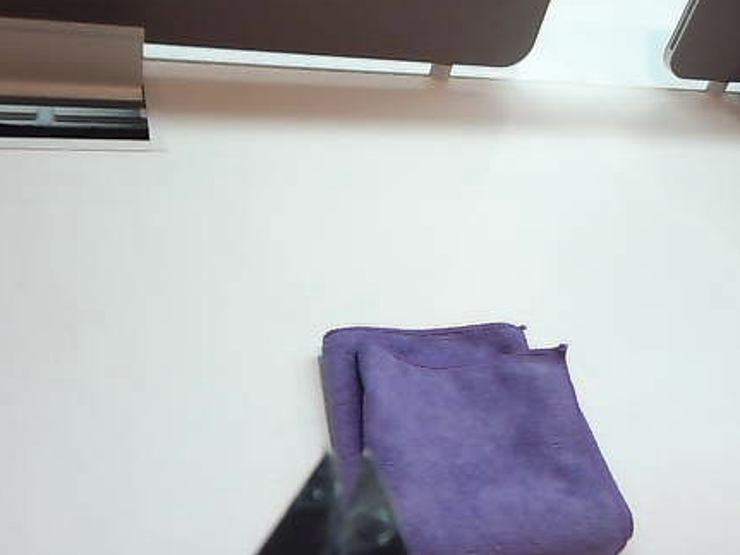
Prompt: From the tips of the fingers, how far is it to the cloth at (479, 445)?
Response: 385 millimetres

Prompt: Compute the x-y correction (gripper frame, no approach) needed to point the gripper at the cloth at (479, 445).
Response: 41 millimetres right; 282 millimetres down

